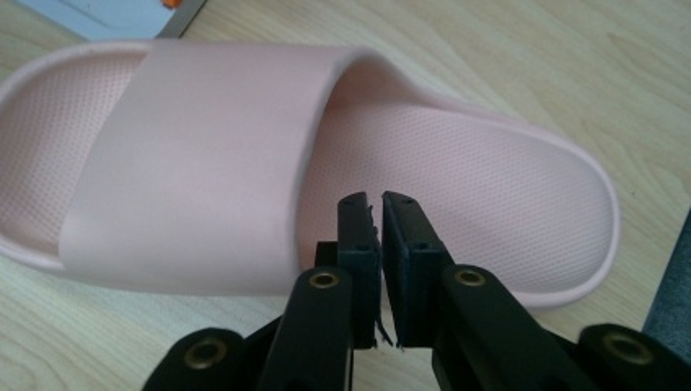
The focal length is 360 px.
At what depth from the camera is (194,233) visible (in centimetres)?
11.9

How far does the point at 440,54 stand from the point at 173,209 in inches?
5.99

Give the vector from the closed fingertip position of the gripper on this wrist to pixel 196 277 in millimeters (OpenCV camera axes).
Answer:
(-62, 23, 14)

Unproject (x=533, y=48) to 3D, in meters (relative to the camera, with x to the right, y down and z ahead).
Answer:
(0.104, -0.081, 0.195)

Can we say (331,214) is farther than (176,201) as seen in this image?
Yes

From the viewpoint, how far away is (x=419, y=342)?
7.9cm

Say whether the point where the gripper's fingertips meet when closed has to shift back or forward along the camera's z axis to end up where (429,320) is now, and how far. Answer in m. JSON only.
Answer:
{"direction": "back", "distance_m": 0.034}

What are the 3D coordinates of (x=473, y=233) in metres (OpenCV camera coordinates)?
(0.062, 0.019, 0.172)

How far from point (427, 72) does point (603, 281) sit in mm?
138

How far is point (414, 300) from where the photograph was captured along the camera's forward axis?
7.7 centimetres

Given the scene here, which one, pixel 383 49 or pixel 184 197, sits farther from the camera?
pixel 383 49

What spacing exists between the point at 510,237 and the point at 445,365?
0.391ft

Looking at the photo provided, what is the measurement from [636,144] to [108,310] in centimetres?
27.9

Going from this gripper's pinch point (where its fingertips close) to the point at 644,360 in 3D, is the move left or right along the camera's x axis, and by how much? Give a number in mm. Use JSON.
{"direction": "right", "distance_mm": 37}

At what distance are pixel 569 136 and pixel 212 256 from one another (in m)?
0.188

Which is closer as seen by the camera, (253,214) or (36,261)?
(253,214)

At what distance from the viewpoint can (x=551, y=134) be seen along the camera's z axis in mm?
183

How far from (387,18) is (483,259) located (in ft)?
0.439

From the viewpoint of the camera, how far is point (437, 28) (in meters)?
0.190

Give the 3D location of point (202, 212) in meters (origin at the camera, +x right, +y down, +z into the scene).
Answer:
(-0.047, 0.006, 0.117)

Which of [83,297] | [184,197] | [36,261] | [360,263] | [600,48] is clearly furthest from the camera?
[600,48]

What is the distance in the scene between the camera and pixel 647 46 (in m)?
0.202

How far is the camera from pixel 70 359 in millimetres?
151

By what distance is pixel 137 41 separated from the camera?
0.457 ft

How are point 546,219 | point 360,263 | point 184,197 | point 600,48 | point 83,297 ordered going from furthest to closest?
point 600,48, point 546,219, point 83,297, point 184,197, point 360,263

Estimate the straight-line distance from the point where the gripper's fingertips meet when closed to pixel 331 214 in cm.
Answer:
5.7

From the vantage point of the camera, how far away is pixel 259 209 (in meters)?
0.093
